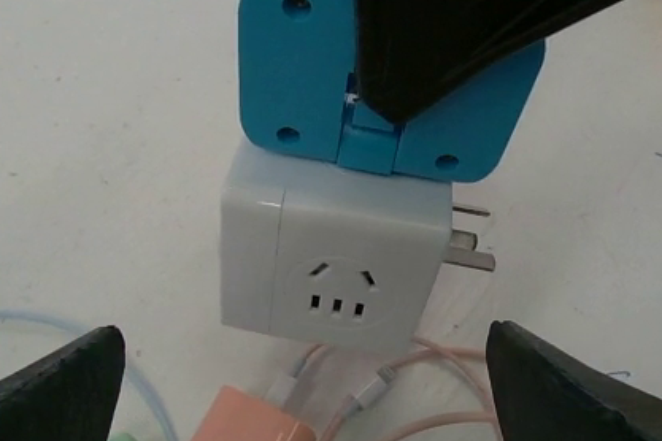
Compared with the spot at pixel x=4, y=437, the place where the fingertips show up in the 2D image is higher.
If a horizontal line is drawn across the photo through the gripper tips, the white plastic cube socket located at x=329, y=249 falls above it.
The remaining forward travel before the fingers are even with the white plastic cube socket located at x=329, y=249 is 2.2 centimetres.
